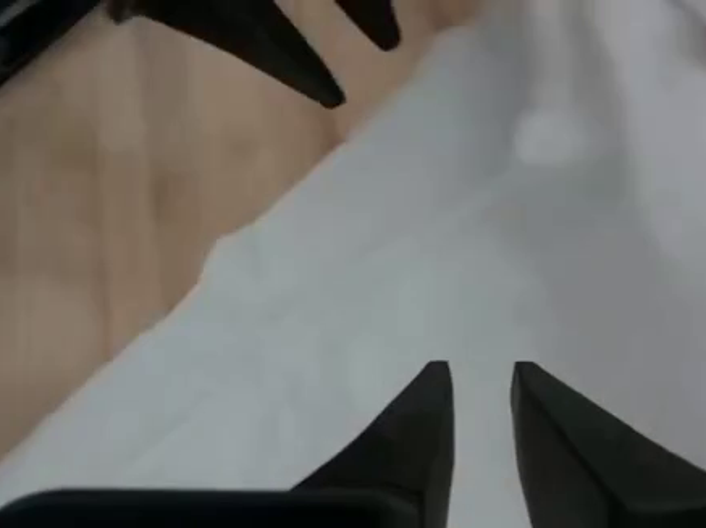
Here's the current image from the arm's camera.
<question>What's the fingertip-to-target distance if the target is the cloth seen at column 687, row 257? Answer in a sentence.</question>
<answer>The gap is 5.1 inches.</answer>
